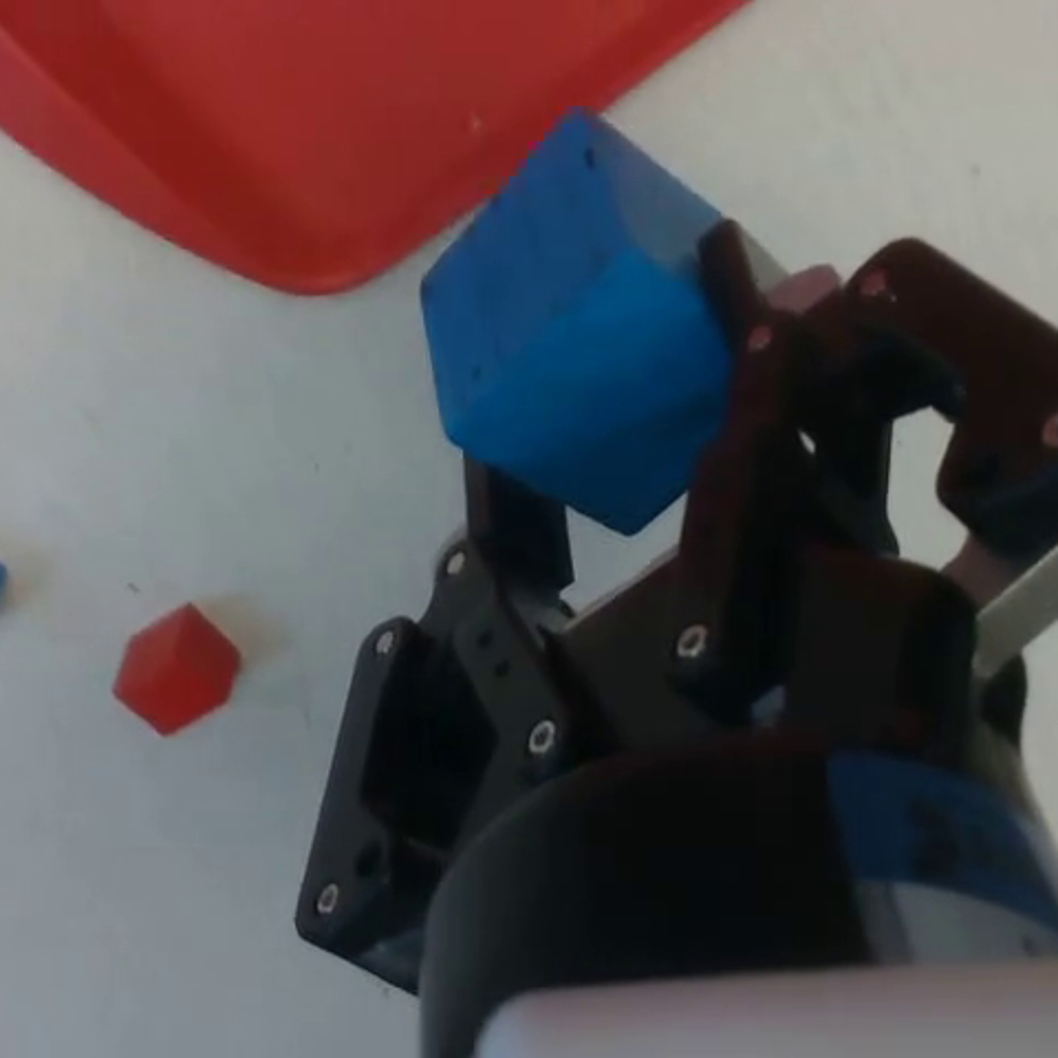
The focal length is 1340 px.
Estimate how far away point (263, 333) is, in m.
0.415
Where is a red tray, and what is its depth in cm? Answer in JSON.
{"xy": [298, 142], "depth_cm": 37.4}
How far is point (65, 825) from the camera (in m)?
0.555
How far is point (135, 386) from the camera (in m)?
0.427
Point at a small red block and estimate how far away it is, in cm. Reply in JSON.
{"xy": [181, 662], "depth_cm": 46.1}
